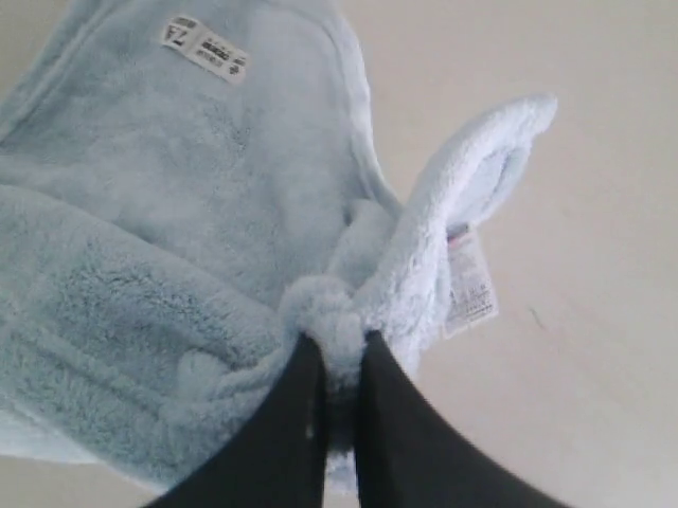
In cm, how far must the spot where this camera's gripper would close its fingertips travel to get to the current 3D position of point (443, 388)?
20.7

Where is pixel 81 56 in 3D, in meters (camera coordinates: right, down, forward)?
(-0.132, -0.091, 0.273)

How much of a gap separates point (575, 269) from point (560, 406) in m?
0.083

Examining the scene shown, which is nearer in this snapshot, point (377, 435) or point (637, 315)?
point (377, 435)

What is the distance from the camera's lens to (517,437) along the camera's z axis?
31.5 centimetres

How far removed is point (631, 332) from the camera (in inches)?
12.80

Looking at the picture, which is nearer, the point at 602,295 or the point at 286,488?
the point at 286,488

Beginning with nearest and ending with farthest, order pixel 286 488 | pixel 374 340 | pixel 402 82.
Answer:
pixel 286 488 < pixel 374 340 < pixel 402 82

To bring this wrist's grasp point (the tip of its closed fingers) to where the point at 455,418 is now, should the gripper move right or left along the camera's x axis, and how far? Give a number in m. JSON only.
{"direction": "right", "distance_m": 0.070}

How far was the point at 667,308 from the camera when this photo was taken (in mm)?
328

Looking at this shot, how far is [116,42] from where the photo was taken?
277 millimetres

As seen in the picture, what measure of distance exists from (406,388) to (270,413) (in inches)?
0.94

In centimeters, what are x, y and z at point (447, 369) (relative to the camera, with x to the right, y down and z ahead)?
(6.5, 8.1, 30.8)

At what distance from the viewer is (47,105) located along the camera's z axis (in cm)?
26.7

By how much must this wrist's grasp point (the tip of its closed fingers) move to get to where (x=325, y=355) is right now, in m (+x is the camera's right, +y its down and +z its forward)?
(-0.002, -0.008, -0.016)

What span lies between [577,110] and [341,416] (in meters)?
0.278

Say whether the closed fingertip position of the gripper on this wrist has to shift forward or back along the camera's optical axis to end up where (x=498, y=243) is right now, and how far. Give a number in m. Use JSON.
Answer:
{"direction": "forward", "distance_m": 0.190}

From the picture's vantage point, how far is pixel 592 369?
322 mm

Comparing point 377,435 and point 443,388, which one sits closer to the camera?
point 377,435

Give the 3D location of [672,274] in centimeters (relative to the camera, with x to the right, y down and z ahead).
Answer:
(20.7, 2.6, 32.6)

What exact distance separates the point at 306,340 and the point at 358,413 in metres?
0.030

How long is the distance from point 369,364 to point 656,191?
300mm

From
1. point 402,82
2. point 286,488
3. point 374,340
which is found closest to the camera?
point 286,488

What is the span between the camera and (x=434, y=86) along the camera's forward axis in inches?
11.92

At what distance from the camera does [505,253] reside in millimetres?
311

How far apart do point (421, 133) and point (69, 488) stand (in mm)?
276

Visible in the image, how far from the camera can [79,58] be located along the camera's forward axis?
0.273 m
